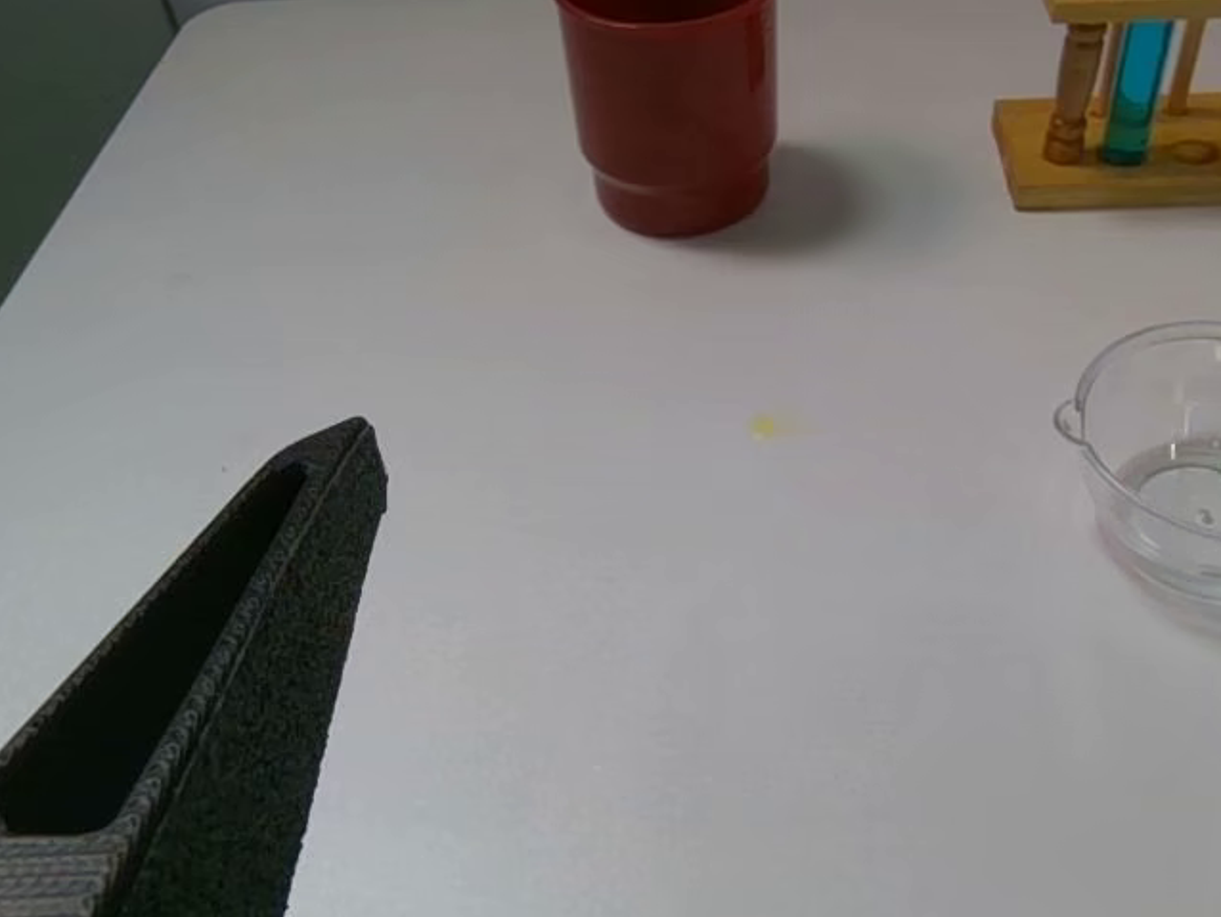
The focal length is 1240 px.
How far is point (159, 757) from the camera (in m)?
0.082
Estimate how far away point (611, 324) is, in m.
0.445
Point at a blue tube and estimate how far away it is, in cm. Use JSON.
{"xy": [1151, 33], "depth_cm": 44.2}
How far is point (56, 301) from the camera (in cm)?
46.3
